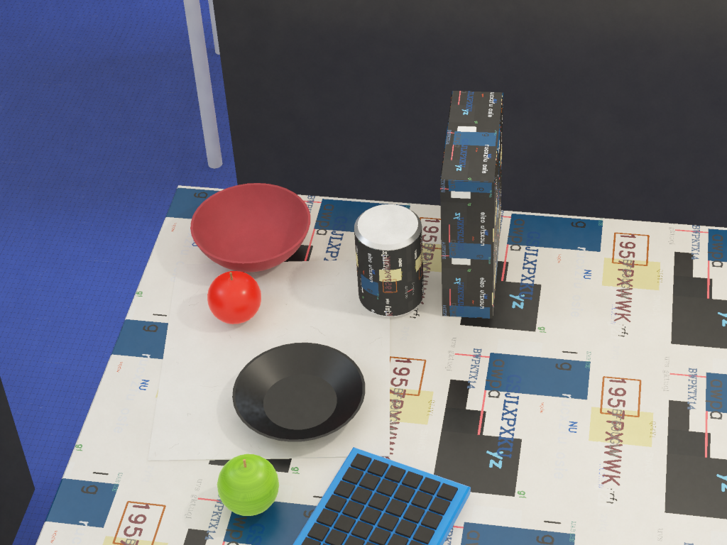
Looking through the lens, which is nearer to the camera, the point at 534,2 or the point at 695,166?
the point at 534,2

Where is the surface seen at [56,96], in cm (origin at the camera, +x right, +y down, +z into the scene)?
(-63.9, -36.7, 318.5)

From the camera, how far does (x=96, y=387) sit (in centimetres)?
258.2

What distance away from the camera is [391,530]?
4.875 ft

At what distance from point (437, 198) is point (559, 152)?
0.198 meters

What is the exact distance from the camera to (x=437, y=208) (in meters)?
1.852

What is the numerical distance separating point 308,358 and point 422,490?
22.2cm

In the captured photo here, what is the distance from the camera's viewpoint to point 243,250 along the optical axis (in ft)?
5.923

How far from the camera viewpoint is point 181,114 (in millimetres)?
3119

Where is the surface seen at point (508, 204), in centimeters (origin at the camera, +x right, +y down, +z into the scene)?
(20.8, -9.8, 219.1)

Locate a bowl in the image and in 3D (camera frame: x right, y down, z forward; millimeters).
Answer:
(250, 226), at (-135, -55, 1834)

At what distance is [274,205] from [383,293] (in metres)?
0.216

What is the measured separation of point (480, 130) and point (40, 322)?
4.244 feet

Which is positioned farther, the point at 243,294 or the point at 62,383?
the point at 62,383

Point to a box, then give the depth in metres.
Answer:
(471, 204), 1.599 metres

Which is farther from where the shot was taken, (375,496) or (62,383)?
(62,383)

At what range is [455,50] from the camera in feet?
6.637

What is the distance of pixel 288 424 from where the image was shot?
1606 mm

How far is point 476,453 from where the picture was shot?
5.162ft
